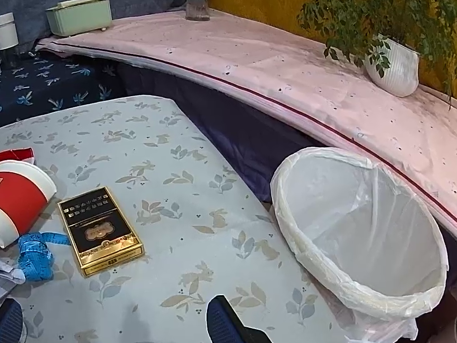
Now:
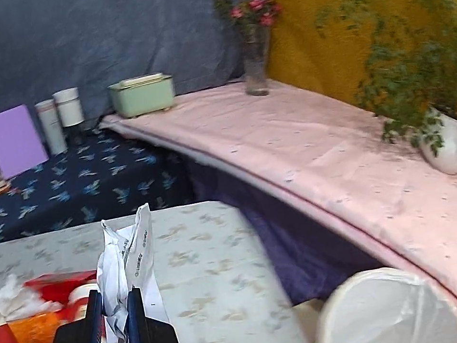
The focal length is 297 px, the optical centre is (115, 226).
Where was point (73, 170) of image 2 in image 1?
[7, 86]
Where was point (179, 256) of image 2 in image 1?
[114, 134]
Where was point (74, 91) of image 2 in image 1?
[10, 15]
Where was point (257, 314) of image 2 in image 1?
[202, 177]
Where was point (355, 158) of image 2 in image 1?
[296, 67]
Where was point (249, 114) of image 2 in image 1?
[188, 31]
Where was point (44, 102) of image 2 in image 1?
out of view
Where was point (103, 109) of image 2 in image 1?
[39, 32]
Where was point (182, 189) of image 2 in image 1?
hidden
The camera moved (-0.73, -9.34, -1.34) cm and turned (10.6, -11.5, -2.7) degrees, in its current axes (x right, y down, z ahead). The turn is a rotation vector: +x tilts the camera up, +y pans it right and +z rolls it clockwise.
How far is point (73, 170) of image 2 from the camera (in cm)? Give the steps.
In image 1: (7, 86)
Lens distortion: too large to triangulate
Depth ≈ 85.1 cm
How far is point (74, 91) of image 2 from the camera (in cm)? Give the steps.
In image 1: (10, 15)
Lens distortion: too large to triangulate
Depth ≈ 93.8 cm
